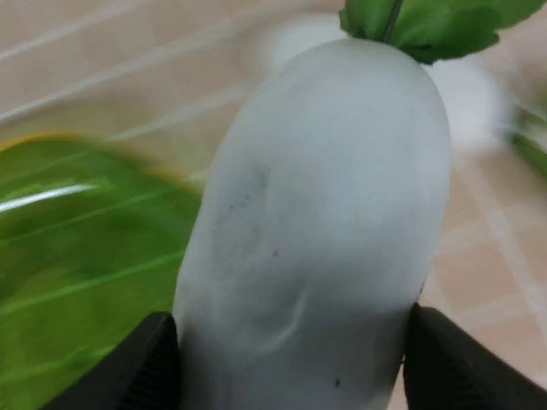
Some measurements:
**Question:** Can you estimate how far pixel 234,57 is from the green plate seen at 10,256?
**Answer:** The distance of the green plate seen at 10,256 from pixel 234,57 is about 166 millimeters.

